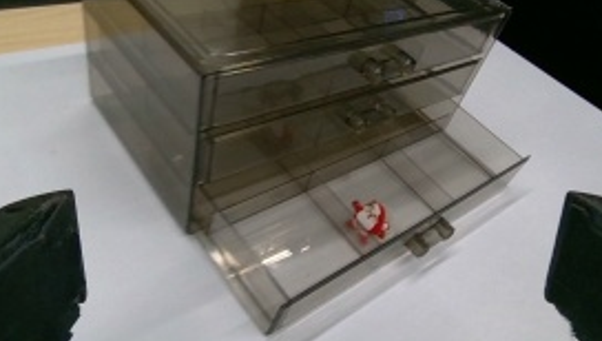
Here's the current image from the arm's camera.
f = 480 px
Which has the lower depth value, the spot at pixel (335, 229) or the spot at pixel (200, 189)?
The spot at pixel (200, 189)

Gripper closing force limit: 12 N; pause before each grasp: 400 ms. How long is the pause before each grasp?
400 ms

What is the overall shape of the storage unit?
A rectangular box

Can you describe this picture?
A see-through smoky plastic chest of drawers sits on a white surface with one drawer pulled out and a small red and white figure inside it, while dark gripper fingers show at both sides.

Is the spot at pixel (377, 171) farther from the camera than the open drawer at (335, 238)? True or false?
True

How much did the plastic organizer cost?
The photo doesn't show what it cost, so I can't tell.

